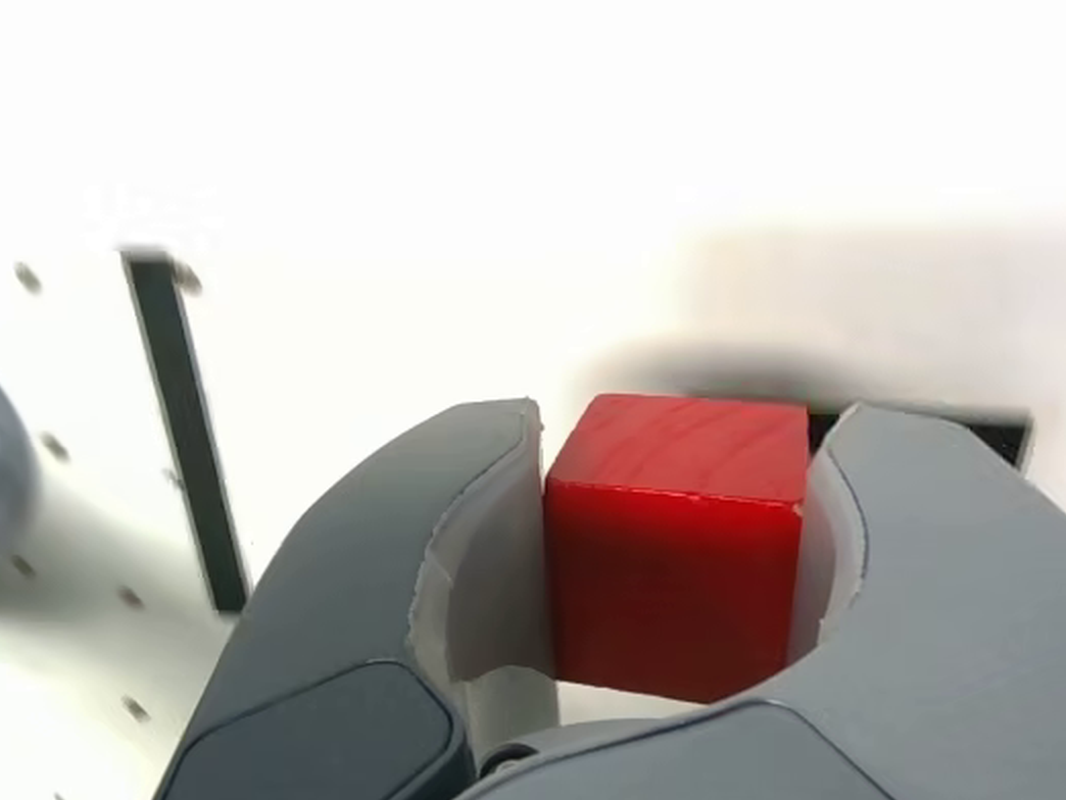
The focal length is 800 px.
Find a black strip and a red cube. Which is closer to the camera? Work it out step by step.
Black strip: at (162, 317), depth ~ 27.4 cm
Red cube: at (634, 601), depth ~ 12.4 cm
Depths: 12.4 < 27.4
Closer to the camera: red cube
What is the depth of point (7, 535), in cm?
33.2
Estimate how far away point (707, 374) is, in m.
0.243
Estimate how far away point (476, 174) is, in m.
0.231
